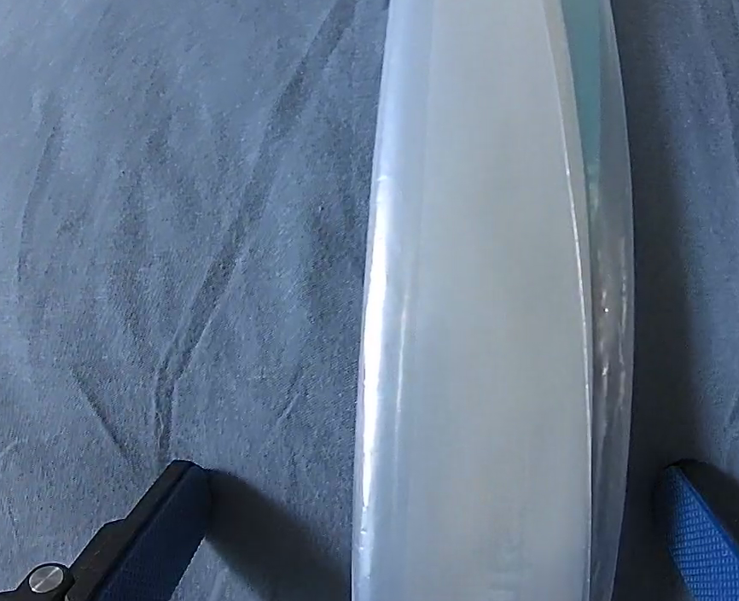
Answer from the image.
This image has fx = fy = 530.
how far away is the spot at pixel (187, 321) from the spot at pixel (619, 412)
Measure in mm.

98 mm

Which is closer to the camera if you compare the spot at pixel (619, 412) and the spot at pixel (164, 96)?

the spot at pixel (619, 412)

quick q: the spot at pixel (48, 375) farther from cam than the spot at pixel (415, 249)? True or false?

true

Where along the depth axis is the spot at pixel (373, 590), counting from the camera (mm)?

78 mm

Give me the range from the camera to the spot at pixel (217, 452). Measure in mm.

113 mm

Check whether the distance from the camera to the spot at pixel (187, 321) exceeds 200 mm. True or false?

false

